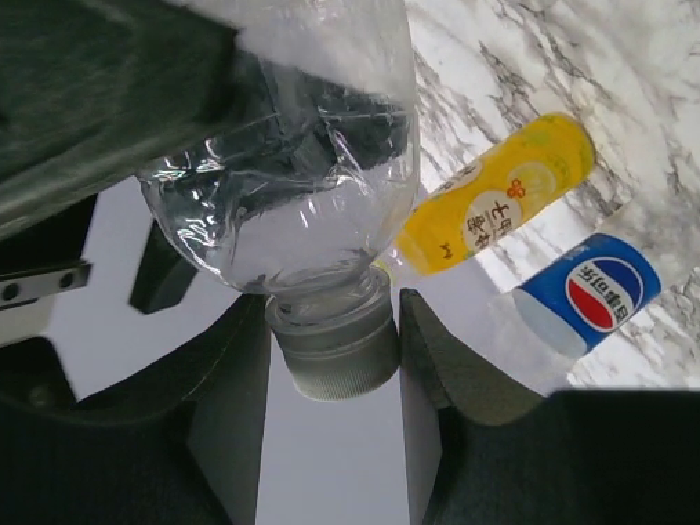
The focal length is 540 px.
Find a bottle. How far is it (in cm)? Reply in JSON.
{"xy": [546, 158], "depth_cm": 43.6}
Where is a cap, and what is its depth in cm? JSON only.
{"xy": [340, 357], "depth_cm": 12.4}
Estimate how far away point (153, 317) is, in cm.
74.3
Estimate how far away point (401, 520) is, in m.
0.707
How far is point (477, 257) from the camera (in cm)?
79.3
